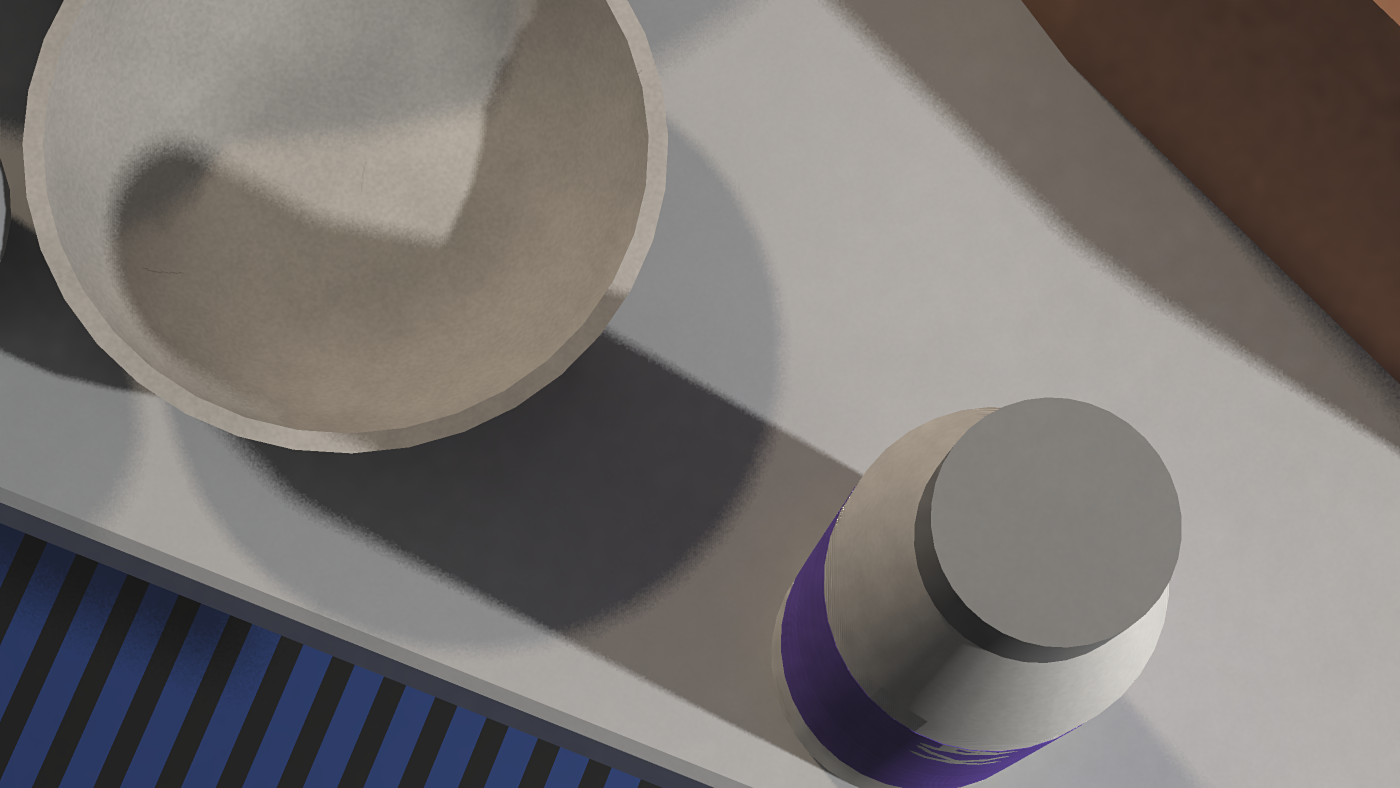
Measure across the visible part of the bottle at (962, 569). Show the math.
Actual size ≈ 4.3 cm
Edge pixels: (892, 444), (1057, 737)
Size in the image = √((1057 − 892)² + (737 − 444)²) = 336 px
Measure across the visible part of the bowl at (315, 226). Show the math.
Actual size ≈ 9.2 cm
Edge pixels: (34, 226), (655, 226)
Size in the image = 655 − 34 = 621 px
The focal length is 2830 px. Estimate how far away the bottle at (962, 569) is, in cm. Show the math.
Depth = focal length × actual size / size in the image = 2830 × 4.3 / 336 = 36.2 cm
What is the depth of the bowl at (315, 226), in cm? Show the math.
Depth = focal length × actual size / size in the image = 2830 × 9.2 / 621 = 41.9 cm
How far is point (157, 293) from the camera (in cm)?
43.7
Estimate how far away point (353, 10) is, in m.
0.456
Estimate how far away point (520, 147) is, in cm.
45.4
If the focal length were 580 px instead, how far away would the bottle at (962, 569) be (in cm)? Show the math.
Depth = focal length × actual size / size in the image = 580 × 4.3 / 336 = 7.4 cm
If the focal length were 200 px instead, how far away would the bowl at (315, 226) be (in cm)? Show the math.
Depth = focal length × actual size / size in the image = 200 × 9.2 / 621 = 3.0 cm
